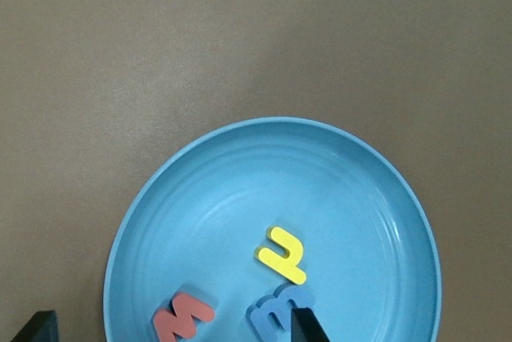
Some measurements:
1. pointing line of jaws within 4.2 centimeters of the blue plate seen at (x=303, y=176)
nope
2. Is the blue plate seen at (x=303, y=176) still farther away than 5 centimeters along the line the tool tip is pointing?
yep
